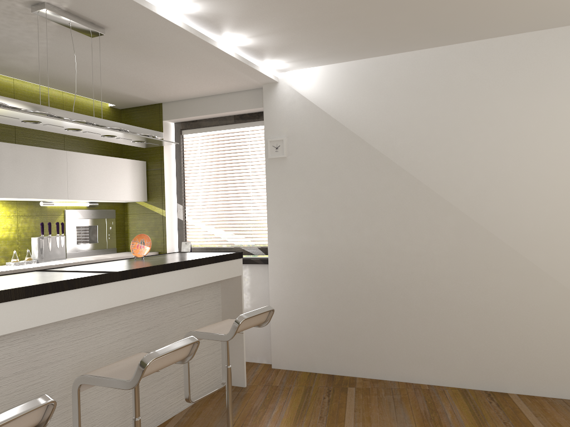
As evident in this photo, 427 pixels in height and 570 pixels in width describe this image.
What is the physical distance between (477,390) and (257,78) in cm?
319

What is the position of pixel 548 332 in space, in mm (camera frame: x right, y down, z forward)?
(1967, 889, 3692)

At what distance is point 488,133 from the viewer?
12.6 feet

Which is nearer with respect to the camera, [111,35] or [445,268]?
[111,35]

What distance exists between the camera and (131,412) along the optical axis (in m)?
3.17

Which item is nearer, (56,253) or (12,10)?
(12,10)

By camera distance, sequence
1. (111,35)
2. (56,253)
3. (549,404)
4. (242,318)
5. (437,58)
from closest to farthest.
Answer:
(242,318)
(111,35)
(549,404)
(437,58)
(56,253)

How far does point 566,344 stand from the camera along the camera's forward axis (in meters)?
3.64

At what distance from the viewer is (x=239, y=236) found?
5.11m

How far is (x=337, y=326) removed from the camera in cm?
436

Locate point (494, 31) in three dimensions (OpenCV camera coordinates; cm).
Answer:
(157, -136, 370)

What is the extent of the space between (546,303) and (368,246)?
141 centimetres

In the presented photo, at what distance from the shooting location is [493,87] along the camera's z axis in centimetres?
383

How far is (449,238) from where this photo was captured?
13.0 ft

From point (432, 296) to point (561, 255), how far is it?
99cm

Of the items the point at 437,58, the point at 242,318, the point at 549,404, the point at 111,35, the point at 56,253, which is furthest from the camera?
the point at 56,253

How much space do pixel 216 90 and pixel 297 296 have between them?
6.97ft

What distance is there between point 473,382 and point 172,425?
232cm

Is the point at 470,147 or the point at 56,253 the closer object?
the point at 470,147

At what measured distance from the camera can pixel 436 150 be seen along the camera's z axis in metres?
4.01

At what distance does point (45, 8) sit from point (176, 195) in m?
2.83

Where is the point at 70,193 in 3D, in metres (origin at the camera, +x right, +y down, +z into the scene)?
(-1.90, -0.18, 4.38)

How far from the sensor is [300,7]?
3156mm
